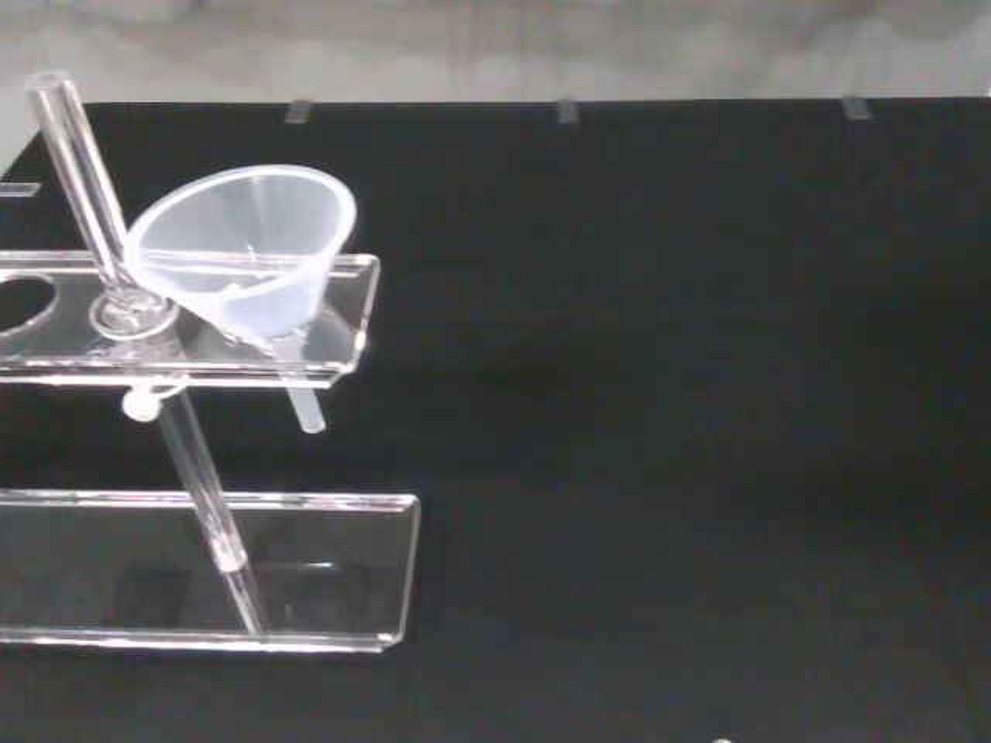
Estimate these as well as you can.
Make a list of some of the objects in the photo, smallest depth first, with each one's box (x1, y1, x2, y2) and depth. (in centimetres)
1. clear acrylic funnel stand: [0, 73, 420, 653], 41.6 cm
2. translucent plastic funnel: [124, 166, 356, 430], 42.4 cm

